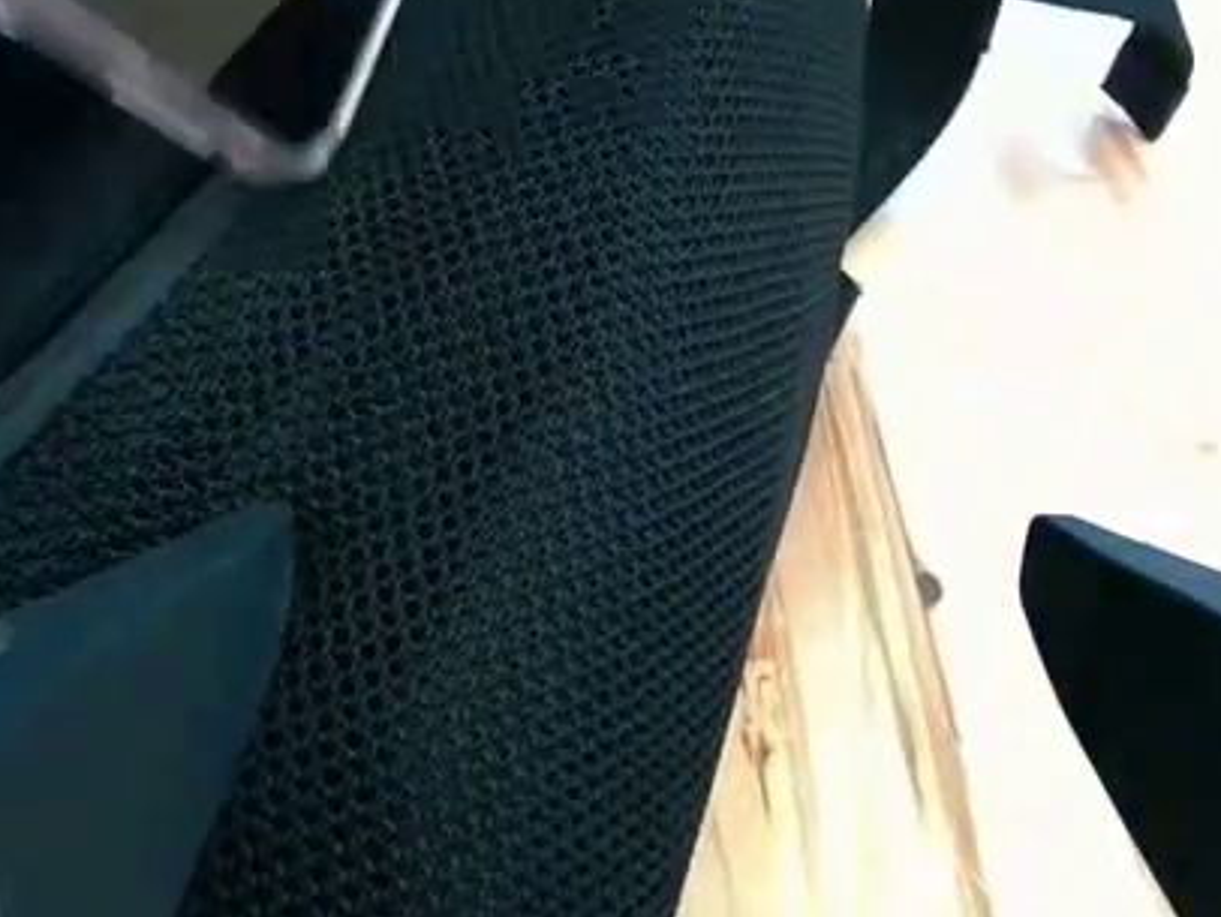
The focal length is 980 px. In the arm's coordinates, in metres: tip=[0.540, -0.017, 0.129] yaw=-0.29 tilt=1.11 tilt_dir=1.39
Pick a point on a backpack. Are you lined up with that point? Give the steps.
Backpack: at (196, 503)
Where the gripper would land if lowered vertically: (687, 630)
Offset right in the image ≈ -0.050 m
Offset up in the image ≈ 0.003 m
Image right, in the arm's axes = (cos(yaw), sin(yaw)) = (cos(-0.29), sin(-0.29)) = (0.958, -0.286)
Image up, in the arm's axes = (-sin(yaw), cos(yaw)) = (0.286, 0.958)
Move = offset right × image right + offset up × image up = -0.050 × (0.958, -0.286) + 0.003 × (0.286, 0.958) = (-0.047, 0.017) m
Goal = tip + move = (0.540, -0.017) + (-0.047, 0.017) = (0.493, 0.000) m
Distance to move = √((-0.047)² + 0.017²) = 0.050 m
Lined up (within 0.02 m)? 0.050 ≥ 0.02, so no
